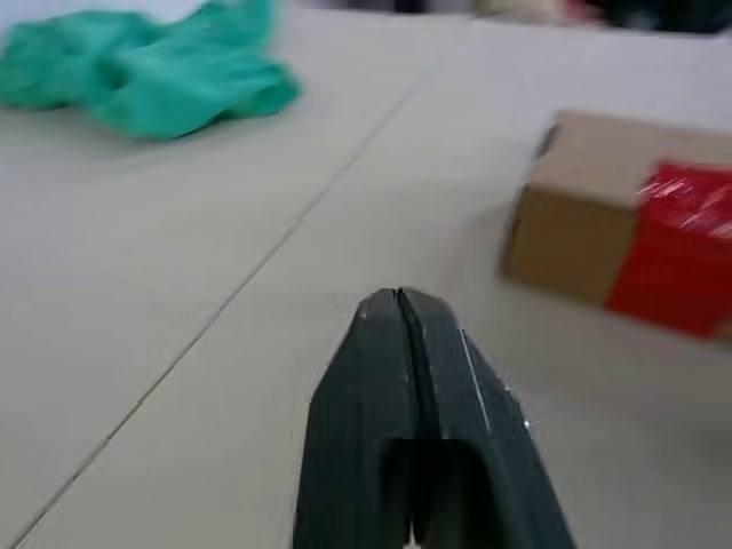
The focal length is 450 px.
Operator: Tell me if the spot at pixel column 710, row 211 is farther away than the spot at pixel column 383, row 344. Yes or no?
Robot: Yes.
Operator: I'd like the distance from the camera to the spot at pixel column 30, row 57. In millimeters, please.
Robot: 405
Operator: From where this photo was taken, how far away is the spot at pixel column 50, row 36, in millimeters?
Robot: 408
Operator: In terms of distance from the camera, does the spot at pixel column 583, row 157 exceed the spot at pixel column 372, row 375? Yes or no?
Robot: Yes.
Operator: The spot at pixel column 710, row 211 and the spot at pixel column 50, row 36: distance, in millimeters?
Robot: 527
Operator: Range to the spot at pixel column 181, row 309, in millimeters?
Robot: 224
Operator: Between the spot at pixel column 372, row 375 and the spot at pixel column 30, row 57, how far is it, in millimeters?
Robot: 507
